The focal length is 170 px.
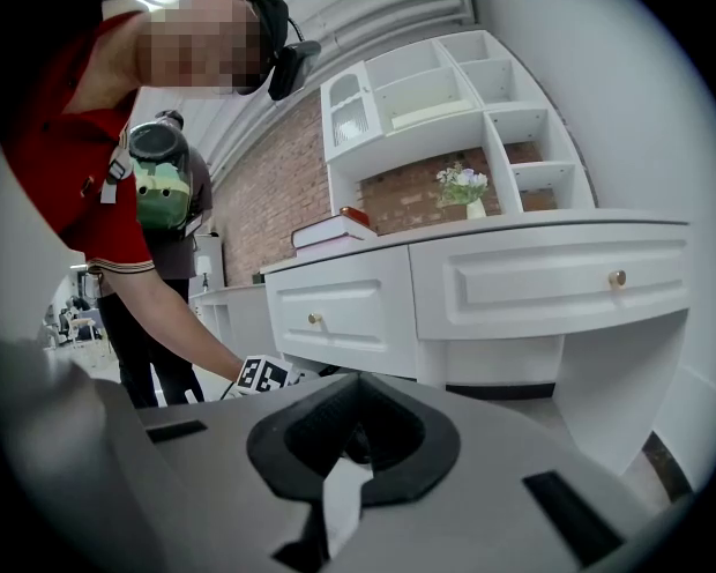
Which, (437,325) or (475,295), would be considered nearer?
(475,295)

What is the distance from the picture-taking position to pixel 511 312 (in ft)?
0.609

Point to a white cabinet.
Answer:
[531,282]

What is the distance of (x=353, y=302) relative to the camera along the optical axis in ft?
1.007

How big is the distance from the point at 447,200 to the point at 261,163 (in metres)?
1.955

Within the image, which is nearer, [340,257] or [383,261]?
[383,261]

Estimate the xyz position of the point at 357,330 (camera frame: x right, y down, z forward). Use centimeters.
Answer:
(-0.1, 8.0, 31.0)

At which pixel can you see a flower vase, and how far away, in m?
(468, 183), 0.482 m

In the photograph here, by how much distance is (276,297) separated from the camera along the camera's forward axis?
428 mm

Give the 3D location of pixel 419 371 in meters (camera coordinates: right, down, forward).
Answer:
(0.101, 0.139, 0.260)

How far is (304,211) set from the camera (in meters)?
1.261

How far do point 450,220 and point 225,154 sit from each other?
2.713m

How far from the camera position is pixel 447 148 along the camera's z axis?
25.55 inches

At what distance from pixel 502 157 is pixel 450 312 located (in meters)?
0.623

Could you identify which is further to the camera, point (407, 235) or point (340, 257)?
point (340, 257)

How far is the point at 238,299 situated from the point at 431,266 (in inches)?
38.93

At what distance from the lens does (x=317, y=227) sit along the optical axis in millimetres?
383

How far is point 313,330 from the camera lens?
37.0cm

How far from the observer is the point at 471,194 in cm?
52.3
